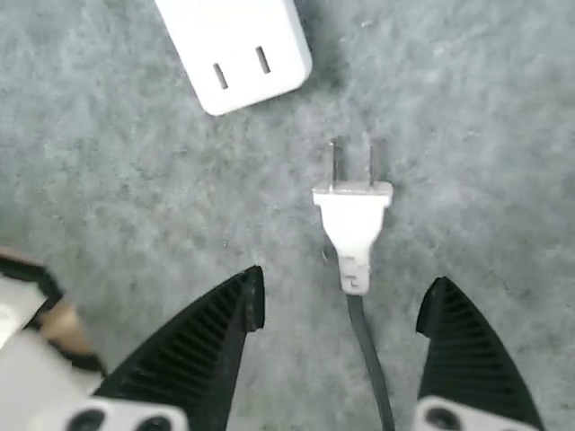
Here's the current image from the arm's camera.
**Question:** For this photo, is the white outlet socket at (238, 46) or the white two-prong plug at (352, 211) closer to the camera? Format: JSON
**Answer:** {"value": "white outlet socket"}

**Question:** Give the depth of point (99, 30) relative to the camera. Report lengths in meters. Format: JSON
**Answer:** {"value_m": 0.118}

**Question:** What's nearer the camera in this picture, point (128, 50) or point (214, 386)? Format: JSON
**Answer:** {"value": "point (214, 386)"}

**Question:** Distance from the white two-prong plug at (352, 211) to point (214, 386)? Report lengths in meters. Format: JSON
**Answer:** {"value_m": 0.065}

**Question:** Distance of point (259, 276) from the lens? Report lengths in meters. Format: JSON
**Answer:** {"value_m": 0.122}

